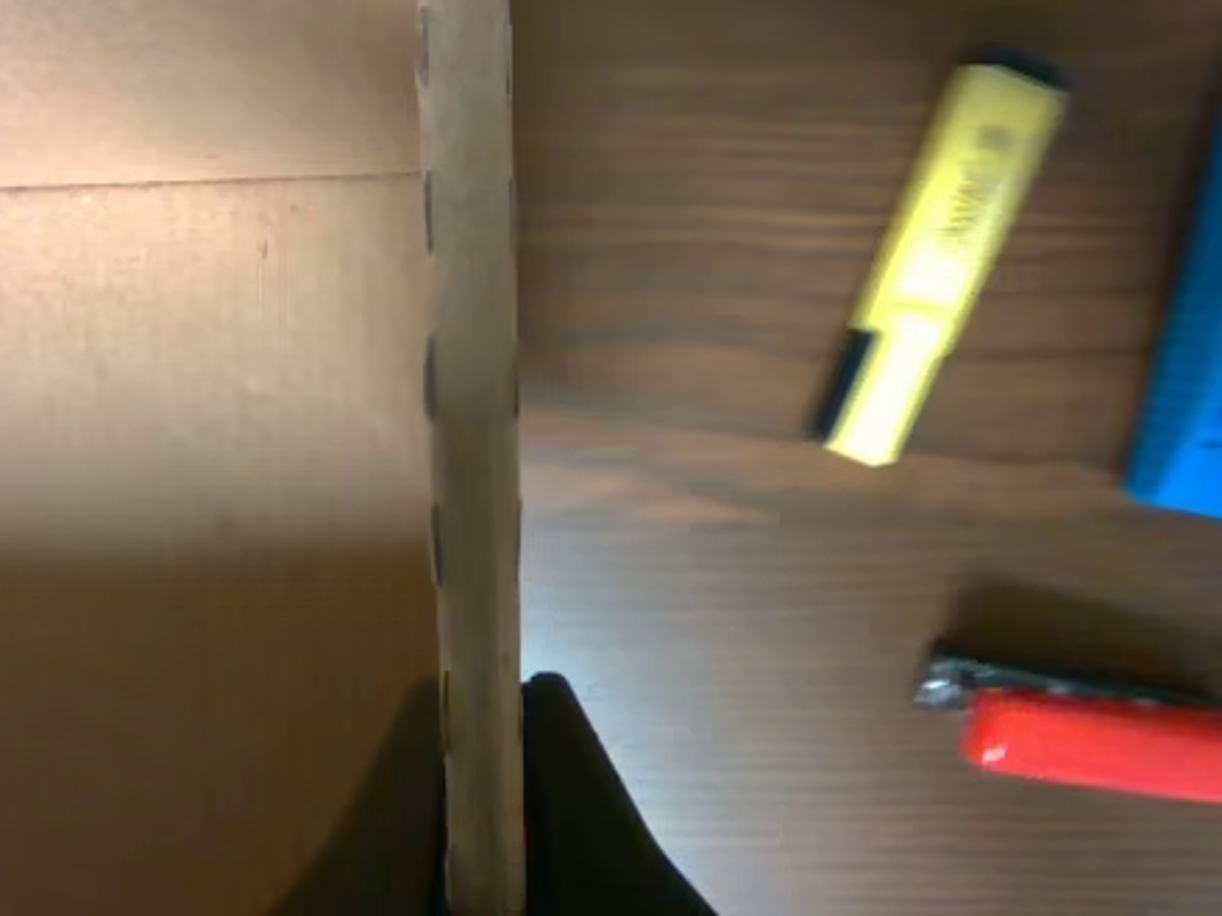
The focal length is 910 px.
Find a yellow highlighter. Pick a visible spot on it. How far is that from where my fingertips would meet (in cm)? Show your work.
Where the fingertips would meet: pixel (502, 742), depth ≈ 9.5 cm
Yellow highlighter: pixel (922, 257), depth ≈ 23.9 cm
Forward = object depth - fingertip depth = 23.9 - 9.5 = 14.4 cm
Right of the fingertips ≈ 11.1 cm
Down from the fingertips ≈ -7.6 cm
Distance = sqrt(forward^2 + right^2 + down^2) = sqrt(14.4^2 + 11.1^2 + (-7.6)^2) = 19.7 cm
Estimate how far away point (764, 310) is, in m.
0.256
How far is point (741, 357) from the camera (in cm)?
25.8
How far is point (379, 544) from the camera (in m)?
0.170
